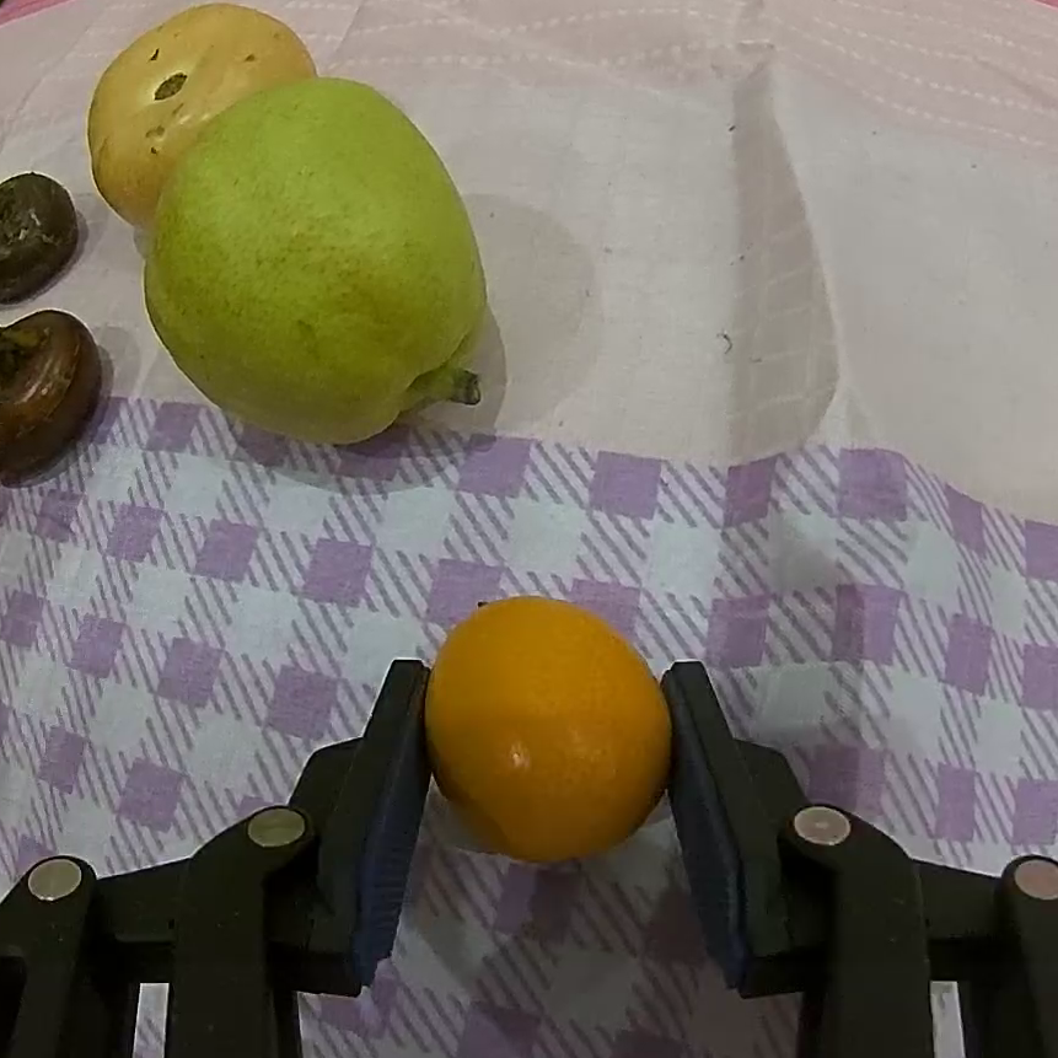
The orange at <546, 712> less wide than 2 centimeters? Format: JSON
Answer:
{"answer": false}
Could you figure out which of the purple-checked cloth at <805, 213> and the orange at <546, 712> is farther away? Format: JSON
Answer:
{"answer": "purple-checked cloth"}
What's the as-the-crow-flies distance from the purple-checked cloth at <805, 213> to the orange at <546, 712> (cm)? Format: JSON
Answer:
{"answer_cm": 11.6}
